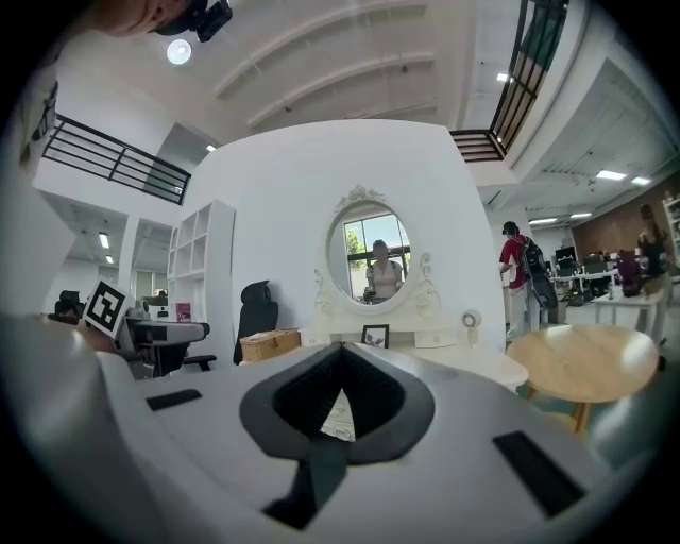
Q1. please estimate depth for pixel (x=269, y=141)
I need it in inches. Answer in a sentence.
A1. The depth of pixel (x=269, y=141) is 56.9 in.

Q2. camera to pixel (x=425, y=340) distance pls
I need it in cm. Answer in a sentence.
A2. Relative to the camera, pixel (x=425, y=340) sits at a depth of 59.1 cm.

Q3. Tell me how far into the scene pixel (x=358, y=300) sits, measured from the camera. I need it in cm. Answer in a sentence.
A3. Along the camera's viewing axis, pixel (x=358, y=300) is 86.4 cm out.

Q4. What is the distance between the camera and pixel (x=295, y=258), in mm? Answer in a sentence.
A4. From where the picture was taken, pixel (x=295, y=258) is about 1047 mm away.

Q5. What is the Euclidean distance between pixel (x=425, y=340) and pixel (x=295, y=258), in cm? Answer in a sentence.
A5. Pixel (x=425, y=340) and pixel (x=295, y=258) sit about 87.6 cm from each other.

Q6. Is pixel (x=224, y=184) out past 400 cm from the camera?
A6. no

